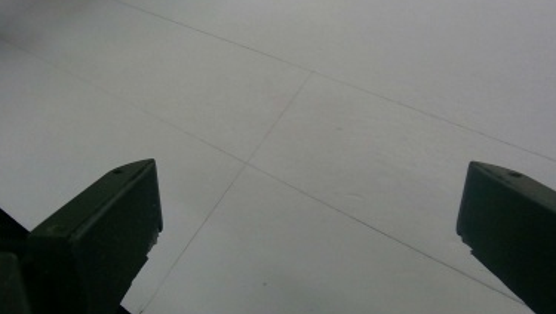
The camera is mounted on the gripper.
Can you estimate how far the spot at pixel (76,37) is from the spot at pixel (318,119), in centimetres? 24.4
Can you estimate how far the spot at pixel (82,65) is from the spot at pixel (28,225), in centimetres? 14.4
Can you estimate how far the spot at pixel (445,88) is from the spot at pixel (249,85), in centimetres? 14.4
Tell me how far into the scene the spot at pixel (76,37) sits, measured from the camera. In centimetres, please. 30.0
